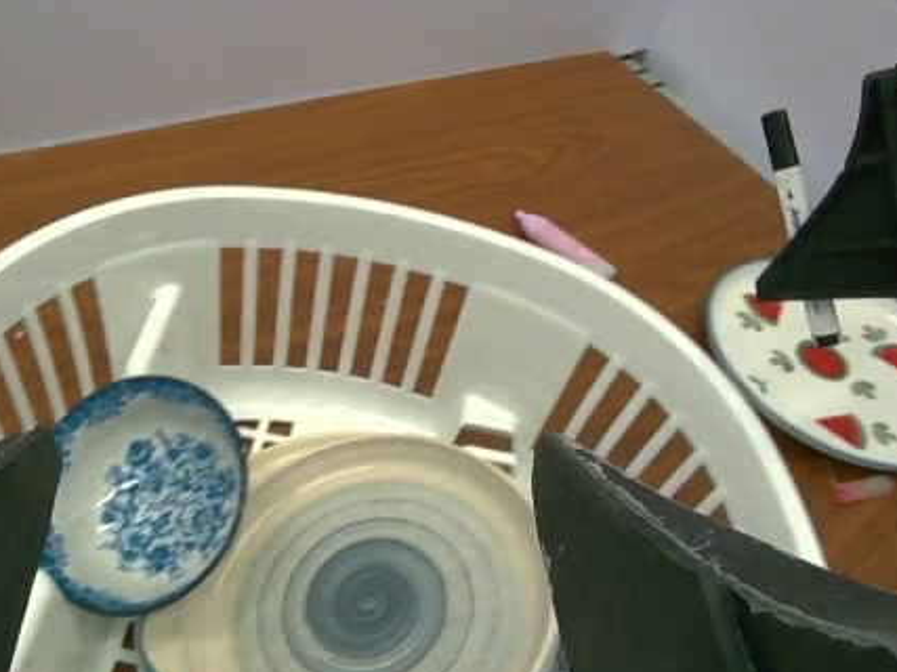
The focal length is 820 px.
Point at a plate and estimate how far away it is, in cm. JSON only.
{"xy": [152, 488], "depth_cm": 44.6}
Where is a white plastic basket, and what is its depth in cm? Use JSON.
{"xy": [471, 337], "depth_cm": 49.0}
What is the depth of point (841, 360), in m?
0.638
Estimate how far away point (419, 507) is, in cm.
43.4
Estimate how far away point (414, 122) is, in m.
0.801
